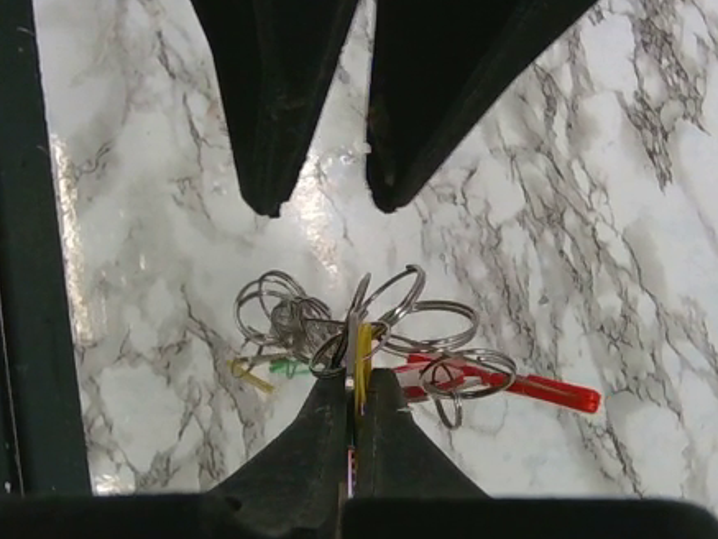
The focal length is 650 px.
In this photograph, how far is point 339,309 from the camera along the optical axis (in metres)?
0.38

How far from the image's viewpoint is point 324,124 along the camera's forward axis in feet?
1.29

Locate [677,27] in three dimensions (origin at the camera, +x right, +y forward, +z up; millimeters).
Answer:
(225, 449, 171)

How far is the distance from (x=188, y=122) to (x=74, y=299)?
118mm

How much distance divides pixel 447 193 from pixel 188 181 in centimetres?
15.4

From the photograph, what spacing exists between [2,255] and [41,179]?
0.152 feet

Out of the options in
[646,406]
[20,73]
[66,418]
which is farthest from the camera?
[646,406]

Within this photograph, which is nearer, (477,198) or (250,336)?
(250,336)

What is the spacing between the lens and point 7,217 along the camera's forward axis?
0.36 m

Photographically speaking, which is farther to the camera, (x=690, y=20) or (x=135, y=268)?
(x=690, y=20)

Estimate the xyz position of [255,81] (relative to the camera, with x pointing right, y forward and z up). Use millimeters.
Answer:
(-15, 95, 27)

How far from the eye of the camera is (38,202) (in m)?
0.36

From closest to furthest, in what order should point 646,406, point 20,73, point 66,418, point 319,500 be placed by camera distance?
1. point 319,500
2. point 66,418
3. point 20,73
4. point 646,406

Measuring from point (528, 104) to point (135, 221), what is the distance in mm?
254

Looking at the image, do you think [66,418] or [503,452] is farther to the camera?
[503,452]

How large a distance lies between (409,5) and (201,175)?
288 millimetres

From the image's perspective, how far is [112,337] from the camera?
35.5 centimetres

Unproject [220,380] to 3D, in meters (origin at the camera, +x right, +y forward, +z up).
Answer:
(-0.076, 0.360, -0.062)

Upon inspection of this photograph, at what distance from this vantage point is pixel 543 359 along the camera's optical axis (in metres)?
0.39

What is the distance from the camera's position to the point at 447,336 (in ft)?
1.26

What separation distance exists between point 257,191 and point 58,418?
0.949 ft

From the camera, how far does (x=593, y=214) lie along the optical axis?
415 millimetres

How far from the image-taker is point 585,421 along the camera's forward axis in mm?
390
